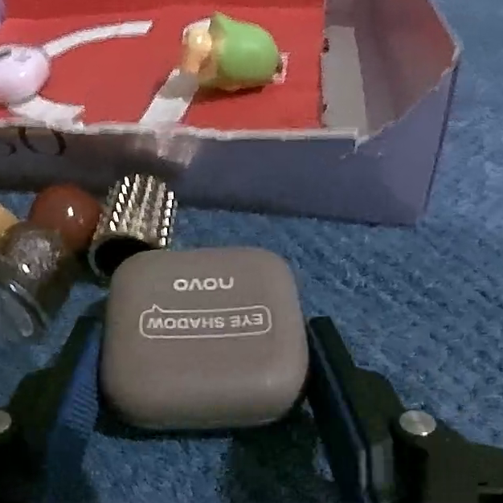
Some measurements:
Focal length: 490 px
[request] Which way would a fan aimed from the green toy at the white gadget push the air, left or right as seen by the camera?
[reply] Left.
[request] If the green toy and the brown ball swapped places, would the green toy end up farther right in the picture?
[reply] No.
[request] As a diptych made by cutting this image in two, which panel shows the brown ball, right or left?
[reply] Left.
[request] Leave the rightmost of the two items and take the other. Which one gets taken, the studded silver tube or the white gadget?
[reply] The white gadget.
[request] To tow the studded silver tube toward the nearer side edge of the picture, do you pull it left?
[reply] Yes.
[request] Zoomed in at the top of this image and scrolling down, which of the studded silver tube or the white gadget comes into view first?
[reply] The white gadget.
